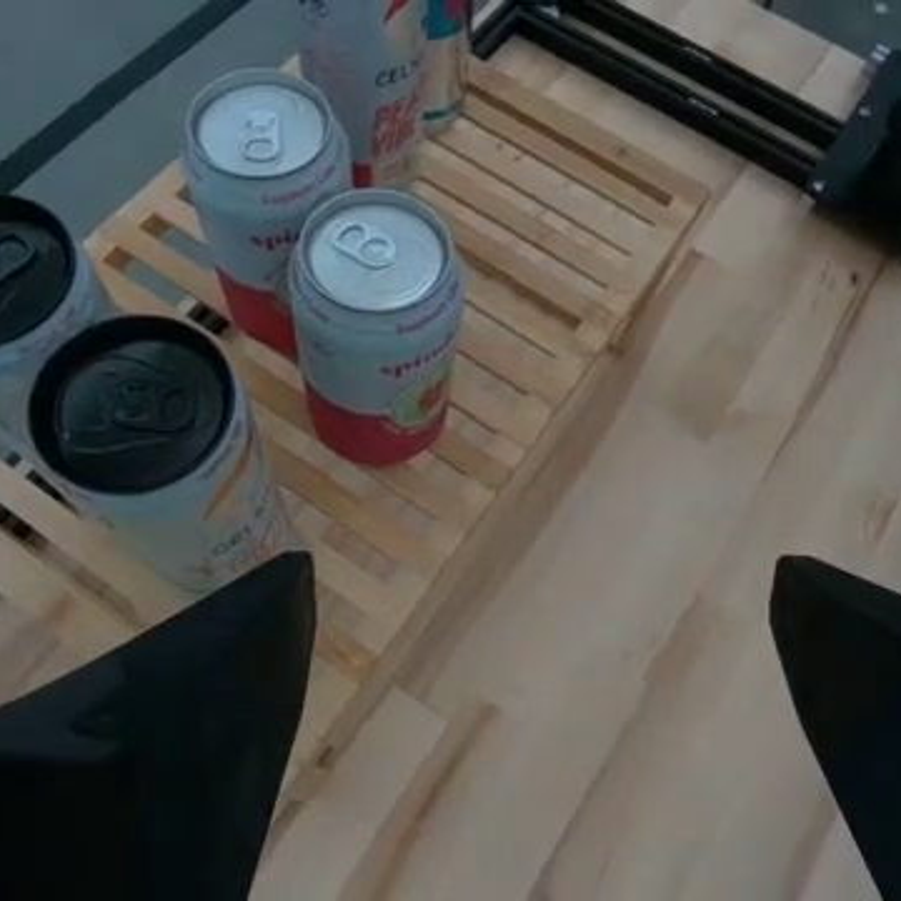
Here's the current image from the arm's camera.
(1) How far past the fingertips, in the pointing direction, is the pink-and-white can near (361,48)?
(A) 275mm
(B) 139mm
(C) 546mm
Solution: A
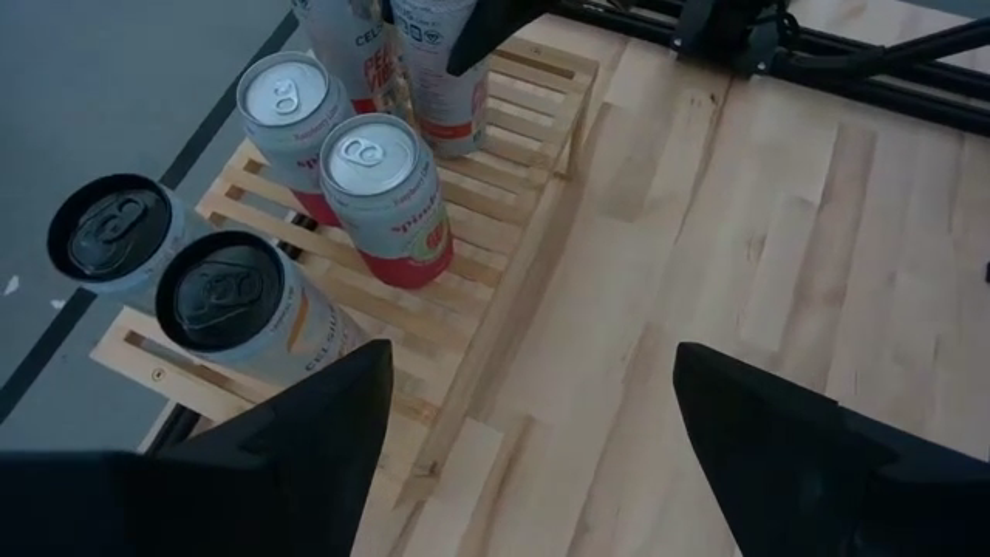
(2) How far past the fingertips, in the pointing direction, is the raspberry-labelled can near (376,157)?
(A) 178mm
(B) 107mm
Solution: A
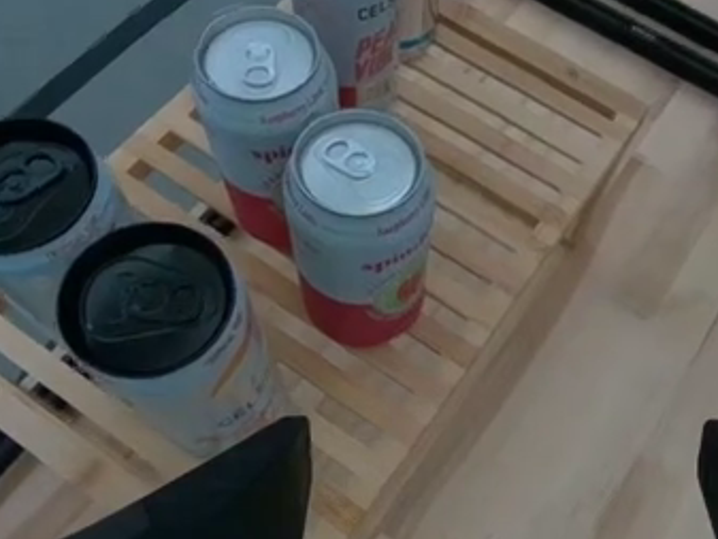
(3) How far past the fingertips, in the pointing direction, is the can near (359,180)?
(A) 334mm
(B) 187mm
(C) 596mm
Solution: B
